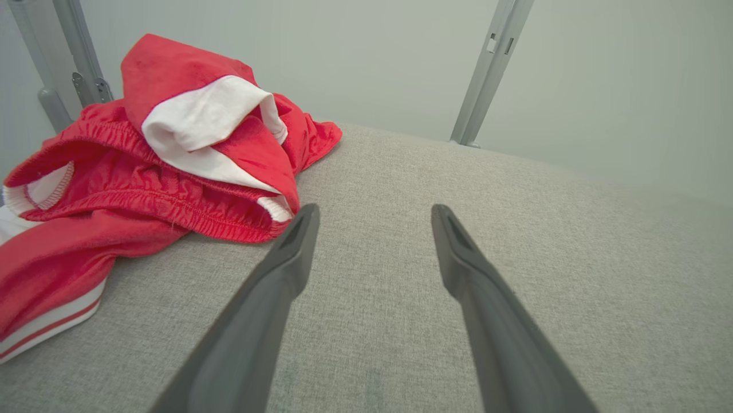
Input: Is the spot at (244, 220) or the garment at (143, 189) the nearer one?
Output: Between the spot at (244, 220) and the garment at (143, 189), the one more in the foreground is the garment at (143, 189).
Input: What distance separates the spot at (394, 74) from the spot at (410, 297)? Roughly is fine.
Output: The estimated distance from the spot at (410, 297) to the spot at (394, 74) is 60 cm.
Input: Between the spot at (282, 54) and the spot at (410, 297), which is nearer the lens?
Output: Looking at the spot at (410, 297) and the spot at (282, 54), what sits nearer the lens is the spot at (410, 297).
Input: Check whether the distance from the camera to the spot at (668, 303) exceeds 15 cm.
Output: yes
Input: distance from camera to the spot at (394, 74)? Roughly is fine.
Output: By my estimate, the spot at (394, 74) is 67 cm from the camera.
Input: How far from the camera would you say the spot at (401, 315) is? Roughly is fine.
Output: By my estimate, the spot at (401, 315) is 19 cm from the camera.
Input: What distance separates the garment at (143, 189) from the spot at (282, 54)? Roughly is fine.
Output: The segment joining the garment at (143, 189) and the spot at (282, 54) has a length of 59 cm.
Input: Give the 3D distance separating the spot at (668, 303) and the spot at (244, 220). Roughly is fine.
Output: The 3D distance between the spot at (668, 303) and the spot at (244, 220) comes to 37 cm.
